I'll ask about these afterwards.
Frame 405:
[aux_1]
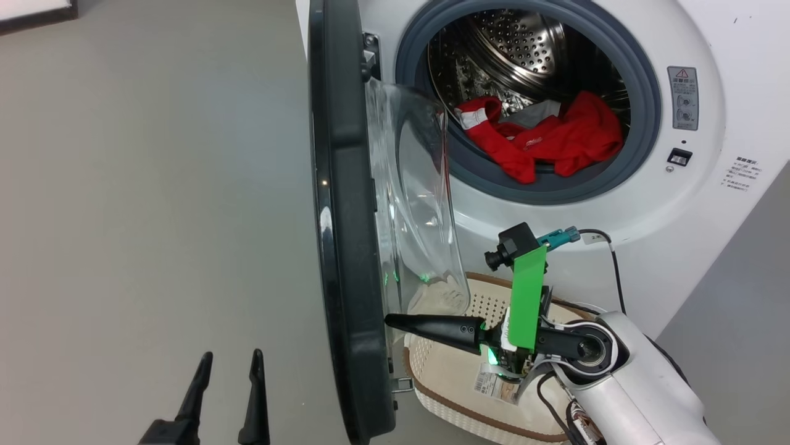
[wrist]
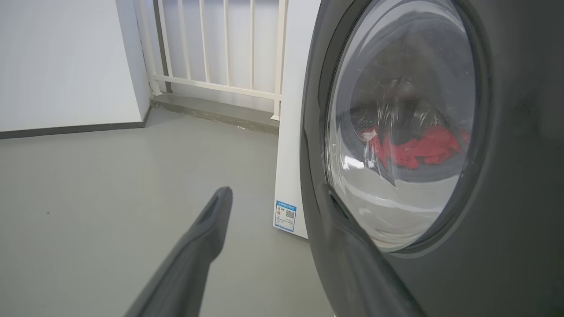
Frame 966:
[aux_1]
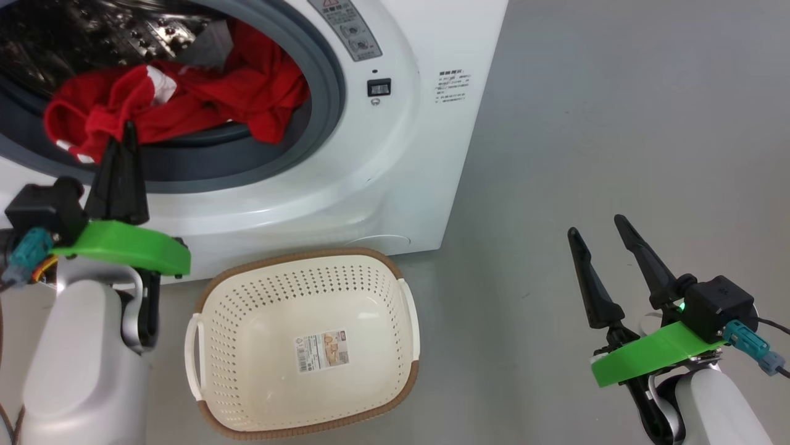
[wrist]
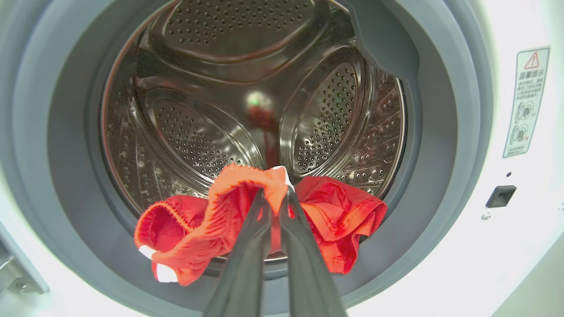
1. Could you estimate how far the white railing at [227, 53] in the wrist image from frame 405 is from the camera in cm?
128.9
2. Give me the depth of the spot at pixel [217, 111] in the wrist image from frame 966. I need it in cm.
42.0
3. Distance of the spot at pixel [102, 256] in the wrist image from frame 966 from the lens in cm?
15.6
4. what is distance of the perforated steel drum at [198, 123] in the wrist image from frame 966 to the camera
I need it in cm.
41.9
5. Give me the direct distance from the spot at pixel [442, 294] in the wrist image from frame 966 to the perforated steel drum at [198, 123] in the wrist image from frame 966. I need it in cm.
43.8
